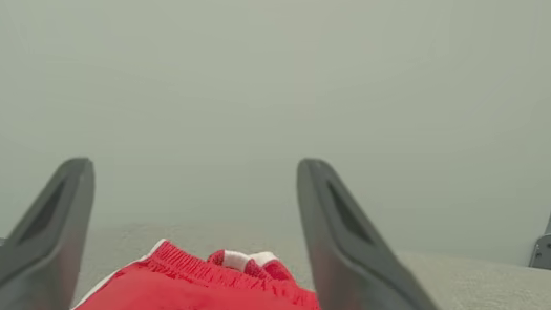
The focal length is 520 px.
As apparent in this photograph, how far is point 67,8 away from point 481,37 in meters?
0.566

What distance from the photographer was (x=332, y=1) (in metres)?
0.691

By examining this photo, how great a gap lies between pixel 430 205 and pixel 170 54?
439 mm

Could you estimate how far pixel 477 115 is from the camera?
0.739 metres

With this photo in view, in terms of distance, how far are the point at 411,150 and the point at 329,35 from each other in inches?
7.99

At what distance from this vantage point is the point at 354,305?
0.272 feet

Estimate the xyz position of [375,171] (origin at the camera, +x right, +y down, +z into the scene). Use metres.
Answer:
(0.142, 0.024, 0.788)

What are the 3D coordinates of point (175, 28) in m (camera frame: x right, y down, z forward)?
(-0.142, -0.182, 0.724)

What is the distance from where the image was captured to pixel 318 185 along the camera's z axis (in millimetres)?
100

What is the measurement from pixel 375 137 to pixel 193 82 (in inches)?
10.70

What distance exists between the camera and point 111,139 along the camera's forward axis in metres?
0.810

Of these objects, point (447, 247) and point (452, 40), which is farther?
point (447, 247)

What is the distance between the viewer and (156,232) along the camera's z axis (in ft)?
1.717

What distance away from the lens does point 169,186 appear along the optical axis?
2.747 feet

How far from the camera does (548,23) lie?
0.682 m

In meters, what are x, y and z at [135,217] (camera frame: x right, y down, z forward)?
(-0.240, 0.108, 0.869)

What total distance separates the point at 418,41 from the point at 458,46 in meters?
0.049

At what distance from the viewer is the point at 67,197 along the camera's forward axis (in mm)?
87

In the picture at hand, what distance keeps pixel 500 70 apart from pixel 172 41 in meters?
0.434
